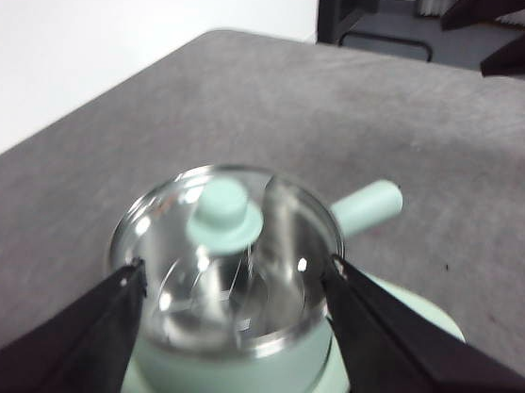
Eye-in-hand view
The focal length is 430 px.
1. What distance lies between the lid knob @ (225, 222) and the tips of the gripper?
Something like 5.6 inches.
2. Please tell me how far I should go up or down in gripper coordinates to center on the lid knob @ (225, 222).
Move 2.1 inches down.
